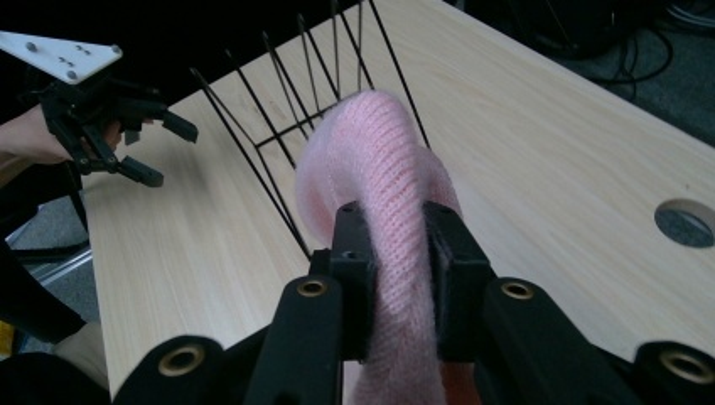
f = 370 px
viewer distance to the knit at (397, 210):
9 centimeters
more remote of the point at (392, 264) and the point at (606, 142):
The point at (606, 142)
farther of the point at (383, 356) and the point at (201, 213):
The point at (201, 213)
